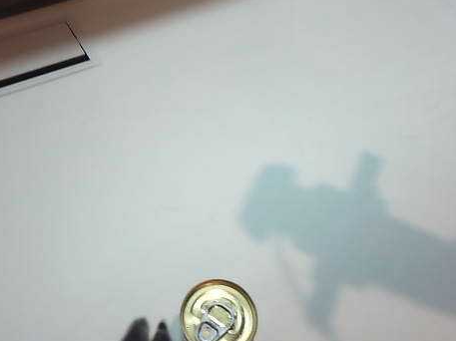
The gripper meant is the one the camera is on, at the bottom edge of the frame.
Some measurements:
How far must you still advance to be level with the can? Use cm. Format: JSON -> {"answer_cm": 16.1}
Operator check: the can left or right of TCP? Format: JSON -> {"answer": "right"}
